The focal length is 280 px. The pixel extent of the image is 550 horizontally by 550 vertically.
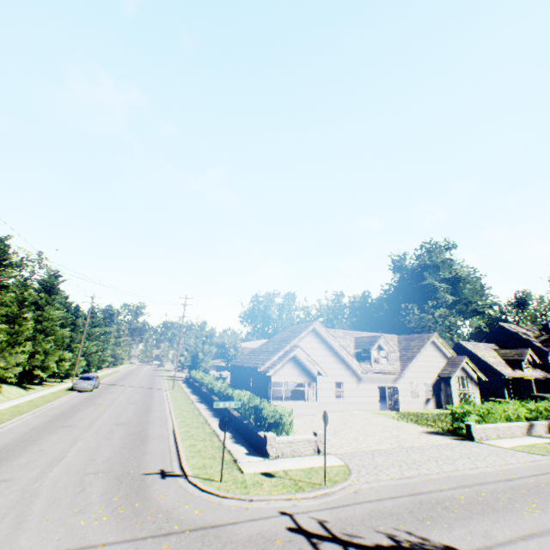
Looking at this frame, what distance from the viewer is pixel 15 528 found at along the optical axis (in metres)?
6.56

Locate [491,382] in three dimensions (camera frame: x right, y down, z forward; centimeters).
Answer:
(2779, 1381, 3522)

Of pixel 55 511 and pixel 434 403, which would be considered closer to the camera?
pixel 55 511

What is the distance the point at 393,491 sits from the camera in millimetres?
9367

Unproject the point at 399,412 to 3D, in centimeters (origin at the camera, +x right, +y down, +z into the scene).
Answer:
(1114, 1237, 2467)

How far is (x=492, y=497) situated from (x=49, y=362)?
122ft

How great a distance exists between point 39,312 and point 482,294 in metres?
95.6

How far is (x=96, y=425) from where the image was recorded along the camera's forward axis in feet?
52.6

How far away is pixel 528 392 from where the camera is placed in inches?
1438

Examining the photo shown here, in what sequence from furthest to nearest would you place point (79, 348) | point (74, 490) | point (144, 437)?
1. point (79, 348)
2. point (144, 437)
3. point (74, 490)

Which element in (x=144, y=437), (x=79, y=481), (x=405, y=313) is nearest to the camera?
(x=79, y=481)

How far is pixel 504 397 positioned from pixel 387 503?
36.1 meters

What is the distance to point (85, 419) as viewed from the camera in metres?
17.3

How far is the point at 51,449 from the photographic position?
11.9 m

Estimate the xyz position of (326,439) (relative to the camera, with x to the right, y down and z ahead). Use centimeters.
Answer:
(290, 919, 1535)

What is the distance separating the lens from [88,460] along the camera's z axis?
10.9 meters

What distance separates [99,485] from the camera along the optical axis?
8.84m

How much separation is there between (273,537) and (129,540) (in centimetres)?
334

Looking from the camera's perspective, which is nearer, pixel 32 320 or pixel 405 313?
pixel 32 320

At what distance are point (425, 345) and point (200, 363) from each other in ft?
117

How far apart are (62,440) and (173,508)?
30.3ft

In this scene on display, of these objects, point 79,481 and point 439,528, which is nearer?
point 439,528

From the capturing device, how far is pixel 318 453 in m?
12.6
